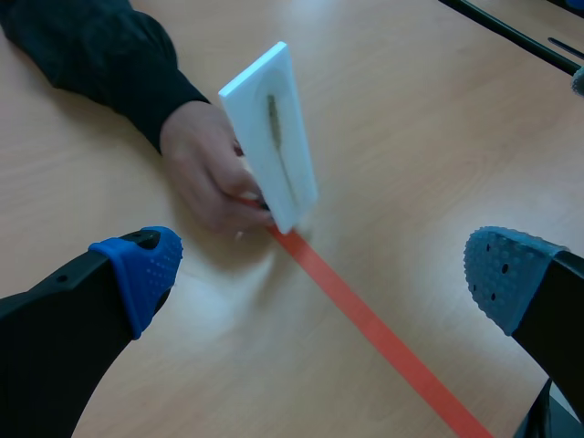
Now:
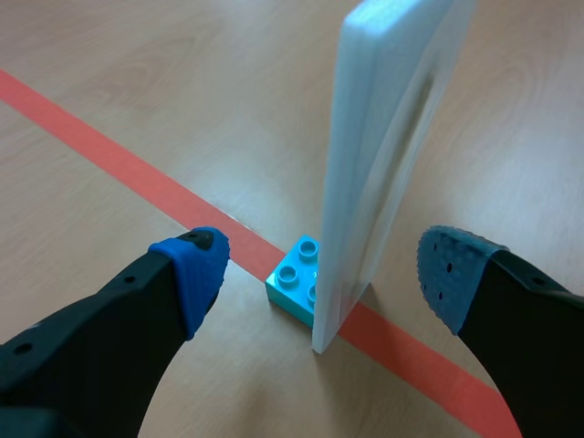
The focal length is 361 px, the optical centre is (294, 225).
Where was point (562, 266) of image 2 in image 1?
[446, 277]
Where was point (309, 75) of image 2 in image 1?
[335, 130]
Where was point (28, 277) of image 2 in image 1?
[148, 202]
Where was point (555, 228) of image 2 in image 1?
[451, 257]
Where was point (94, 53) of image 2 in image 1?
[203, 79]
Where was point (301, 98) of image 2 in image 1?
[326, 143]
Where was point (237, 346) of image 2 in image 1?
[256, 267]
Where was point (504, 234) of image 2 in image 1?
[420, 252]
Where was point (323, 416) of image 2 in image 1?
[293, 312]
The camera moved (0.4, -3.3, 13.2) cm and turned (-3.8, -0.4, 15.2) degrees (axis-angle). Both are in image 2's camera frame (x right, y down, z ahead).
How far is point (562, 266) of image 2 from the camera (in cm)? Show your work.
Match in image 1: (446, 277)
Lens distortion: small
Without the rotation = (446, 277) rotated by (3.8, 0.4, -15.2) degrees = (454, 211)
Shift in x = 454 - 562 = -108 px
Pixels from centre = 454 - 294 = 160 px
Depth = (focal length * move right - pixels from centre * move ahead) / shift = (361 * 0.4 - 160 * 13.2) / (-108) = (144.4 - 2112) / (-108) = -1967.6 / (-108) = 18.2 cm
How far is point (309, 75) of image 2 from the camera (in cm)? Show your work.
Match in image 1: (335, 130)
Lens distortion: small
Without the rotation = (335, 130) rotated by (3.8, 0.4, -15.2) degrees = (308, 96)
Shift in y = 96 - 75 = 21 px
Pixels from centre = 96 - 225 = -129 px
Depth = (focal length * move down - pixels from centre * move ahead) / shift = (361 * (-3.3) - (-129) * 13.2) / 21 = (-1191.3 - (-1702.8)) / 21 = 511.5 / 21 = 24.4 cm
